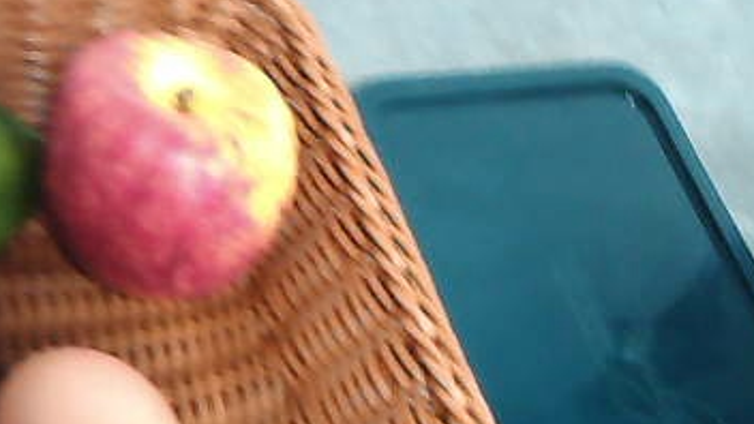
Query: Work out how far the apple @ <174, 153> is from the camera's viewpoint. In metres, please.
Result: 0.258 metres
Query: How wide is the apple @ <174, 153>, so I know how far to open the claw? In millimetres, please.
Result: 67 millimetres
